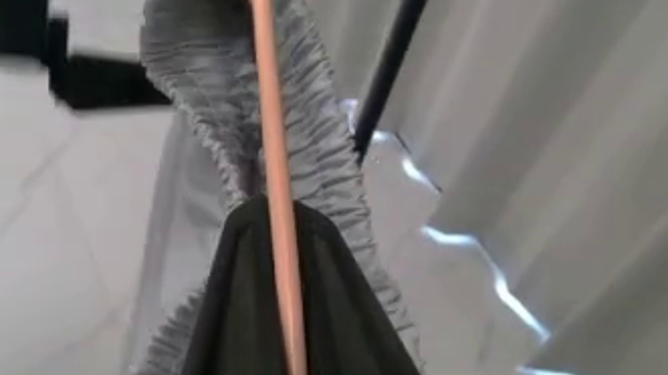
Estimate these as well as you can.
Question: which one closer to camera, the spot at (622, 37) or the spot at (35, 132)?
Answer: It looks like the spot at (622, 37) is nearer.

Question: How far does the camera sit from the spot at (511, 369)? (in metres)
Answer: Estimated at 1.47m.

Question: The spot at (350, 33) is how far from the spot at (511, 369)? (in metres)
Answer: Approximately 0.96m.

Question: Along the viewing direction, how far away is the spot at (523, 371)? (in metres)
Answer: Looks like 1.47m.

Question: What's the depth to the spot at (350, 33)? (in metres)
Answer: 1.84m or so.

